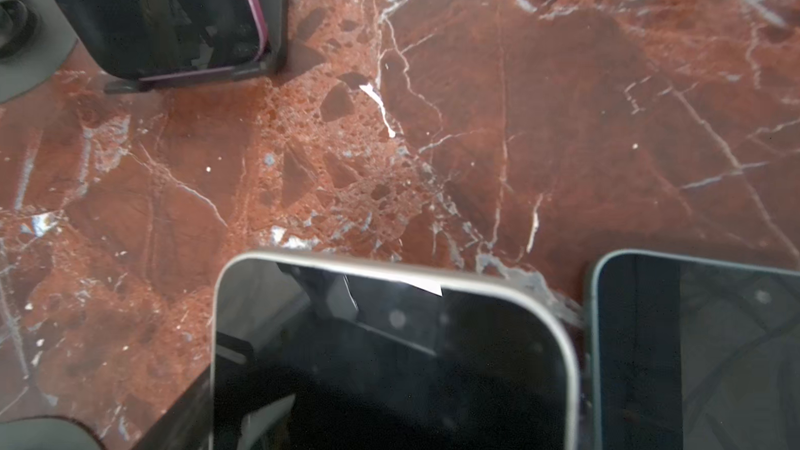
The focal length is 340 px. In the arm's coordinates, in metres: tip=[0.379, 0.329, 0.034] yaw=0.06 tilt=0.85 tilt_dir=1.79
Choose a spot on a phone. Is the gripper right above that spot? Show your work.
Phone: pixel (721, 344)
Spot straight below the gripper: (358, 366)
Offset right in the image ≈ 0.104 m
Offset up in the image ≈ 0.008 m
Image right, in the arm's axes = (cos(yaw), sin(yaw)) = (cos(0.06), sin(0.06)) = (0.998, 0.060)
Image up, in the arm's axes = (-sin(yaw), cos(yaw)) = (-0.060, 0.998)
Move = offset right * image right + offset up * image up = 0.104 * (0.998, 0.060) + 0.008 * (-0.060, 0.998) = (0.103, 0.014) m
New position = tip + move = (0.379, 0.329) + (0.103, 0.014) = (0.482, 0.343) m
Distance to move = sqrt(0.103^2 + 0.014^2) = 0.104 m
Lined up (within 0.02 m)? 0.104 >= 0.02, so no
